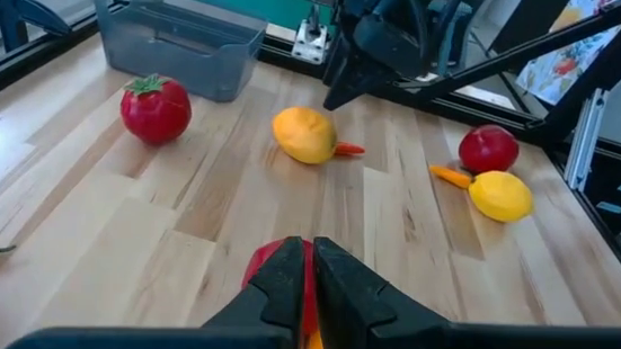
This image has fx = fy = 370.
If the yellow lemon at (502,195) were nudged away from the picture's centre line, which way would it travel, left or right?
right
After spinning the image a half circle, would the yellow lemon lie right or left of centre?
left
If the red fruit at (156,110) were pushed a little toward the left edge of the frame, would it get farther from the centre?
yes
